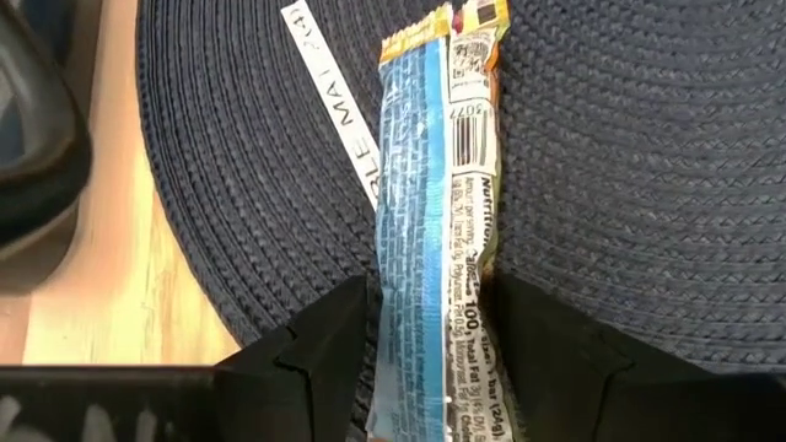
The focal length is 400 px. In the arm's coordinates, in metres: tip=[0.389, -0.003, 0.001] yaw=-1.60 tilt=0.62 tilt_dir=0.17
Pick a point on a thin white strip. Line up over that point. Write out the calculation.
Thin white strip: pixel (339, 104)
Where the gripper would land: (432, 294)
Offset right in the picture ≈ -0.029 m
Offset up in the picture ≈ 0.062 m
Picture right, in the arm's axes = (cos(yaw), sin(yaw)) = (cos(-1.60), sin(-1.60)) = (-0.029, -1.000)
Picture up, in the arm's axes = (-sin(yaw), cos(yaw)) = (1.000, -0.029)
Move = offset right * picture right + offset up * picture up = -0.029 * (-0.029, -1.000) + 0.062 * (1.000, -0.029) = (0.063, 0.027) m
Goal = tip + move = (0.389, -0.003) + (0.063, 0.027) = (0.452, 0.024) m
Length of the move = sqrt(0.063^2 + 0.027^2) = 0.069 m
Lined up already (within 0.02 m)? 0.069 >= 0.02, so no
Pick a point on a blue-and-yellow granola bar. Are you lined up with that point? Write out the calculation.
Blue-and-yellow granola bar: pixel (430, 210)
Where the gripper would land: (432, 294)
Offset right in the picture ≈ 0.000 m
Offset up in the picture ≈ 0.022 m
Picture right, in the arm's axes = (cos(yaw), sin(yaw)) = (cos(-1.60), sin(-1.60)) = (-0.029, -1.000)
Picture up, in the arm's axes = (-sin(yaw), cos(yaw)) = (1.000, -0.029)
Move = offset right * picture right + offset up * picture up = 0.000 * (-0.029, -1.000) + 0.022 * (1.000, -0.029) = (0.022, -0.001) m
Goal = tip + move = (0.389, -0.003) + (0.022, -0.001) = (0.411, -0.004) m
Length of the move = sqrt(0.022^2 + (-0.001)^2) = 0.022 m
Lined up (within 0.02 m)? 0.022 >= 0.02, so no
